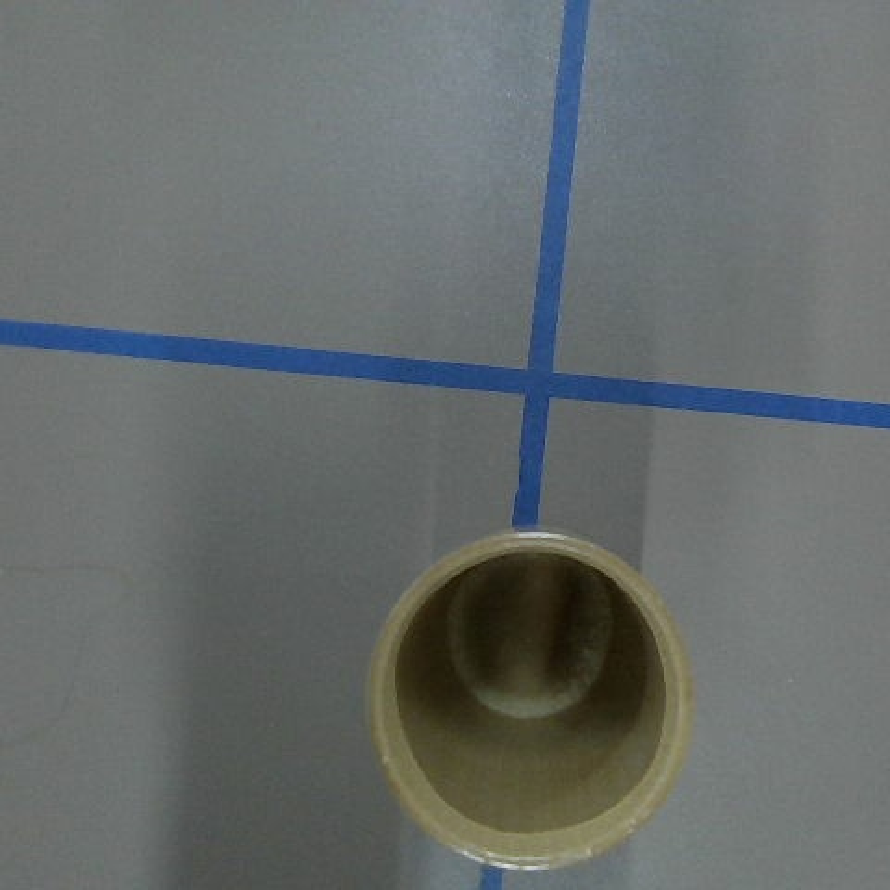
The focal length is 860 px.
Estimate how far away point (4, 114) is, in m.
0.35
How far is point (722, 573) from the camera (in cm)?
34.4
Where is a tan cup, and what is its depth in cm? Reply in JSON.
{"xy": [531, 699], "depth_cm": 33.0}
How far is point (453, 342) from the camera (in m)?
0.35
